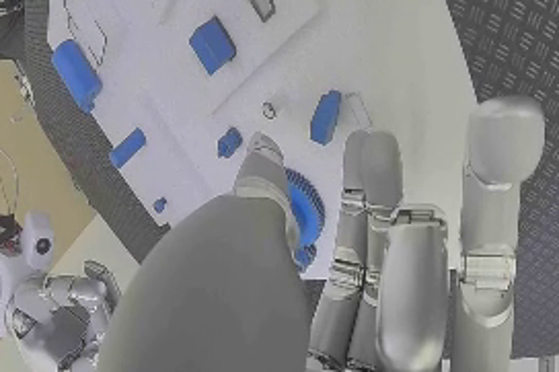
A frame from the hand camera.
Measure the width of the blue block at (210, 42) from the image. (Unit: centimetres) Spell it out.

two centimetres

the depth at the blue block at (210, 42) (centimetres)? Spell it out.

fourteen centimetres

